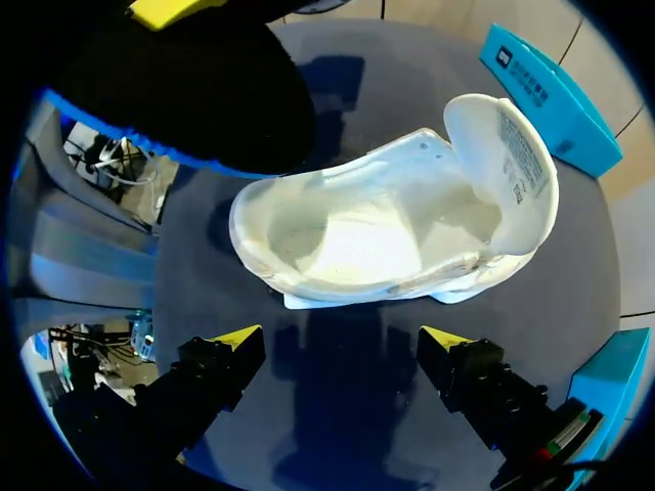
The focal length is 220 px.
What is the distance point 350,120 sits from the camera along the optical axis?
0.25 meters

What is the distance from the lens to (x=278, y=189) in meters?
0.12

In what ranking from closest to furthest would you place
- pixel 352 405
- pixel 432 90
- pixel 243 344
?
pixel 243 344 < pixel 352 405 < pixel 432 90

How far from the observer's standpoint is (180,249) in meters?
0.22

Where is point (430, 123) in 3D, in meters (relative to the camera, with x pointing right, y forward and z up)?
(0.124, 0.244, 0.180)

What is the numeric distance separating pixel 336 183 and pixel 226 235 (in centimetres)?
15.2

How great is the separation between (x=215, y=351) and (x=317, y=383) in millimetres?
148

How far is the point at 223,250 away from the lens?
21.4 centimetres

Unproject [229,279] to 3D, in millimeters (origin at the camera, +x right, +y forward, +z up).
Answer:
(-119, 206, -30)

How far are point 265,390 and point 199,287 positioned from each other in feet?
0.44

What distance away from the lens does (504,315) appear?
18.5 centimetres

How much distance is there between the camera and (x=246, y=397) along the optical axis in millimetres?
177

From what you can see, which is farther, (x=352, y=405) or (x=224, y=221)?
(x=224, y=221)

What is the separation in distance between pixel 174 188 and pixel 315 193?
0.26m

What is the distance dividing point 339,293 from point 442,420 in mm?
205

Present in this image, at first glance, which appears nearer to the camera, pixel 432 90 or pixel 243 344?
pixel 243 344

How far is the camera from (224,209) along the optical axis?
22.4 centimetres

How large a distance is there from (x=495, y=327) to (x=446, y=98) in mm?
346

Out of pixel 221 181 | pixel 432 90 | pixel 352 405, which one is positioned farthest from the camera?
pixel 432 90

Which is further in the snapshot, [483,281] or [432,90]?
[432,90]

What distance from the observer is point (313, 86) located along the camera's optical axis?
27.0 centimetres

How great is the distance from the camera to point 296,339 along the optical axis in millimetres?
191

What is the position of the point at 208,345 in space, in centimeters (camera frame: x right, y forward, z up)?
(-5.4, 6.9, -3.8)
